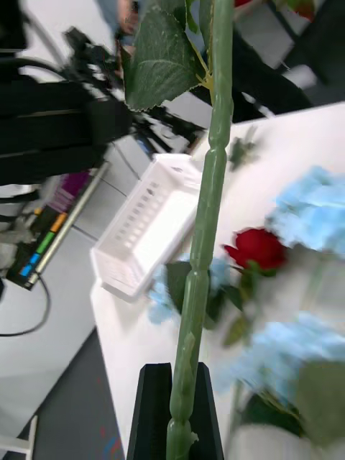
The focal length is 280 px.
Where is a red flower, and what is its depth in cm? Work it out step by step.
Pixel: (266, 249)
Opposite edges: (240, 232), (273, 268)
Apparent size = √((273 - 240)² + (268 - 232)²) = 49 px
True size ≈ 6.8 cm
Distance from the camera = focal length · true size / apparent size = 280 · 6.8 / 49 = 38.9 cm
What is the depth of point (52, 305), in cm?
253.8
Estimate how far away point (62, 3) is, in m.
1.921
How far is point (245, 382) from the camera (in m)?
0.281
